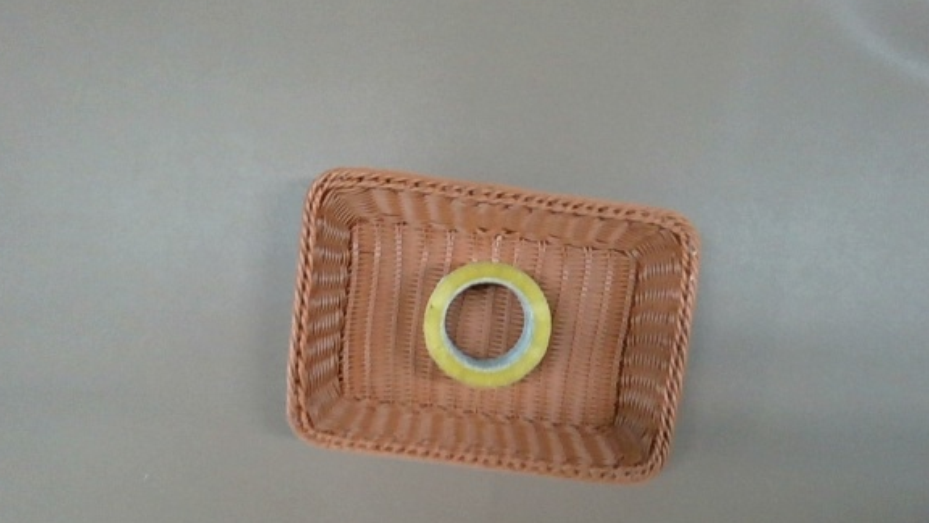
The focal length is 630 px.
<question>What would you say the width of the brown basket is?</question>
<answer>Roughly 34.4 cm</answer>
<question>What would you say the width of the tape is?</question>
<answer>Roughly 11.3 cm</answer>
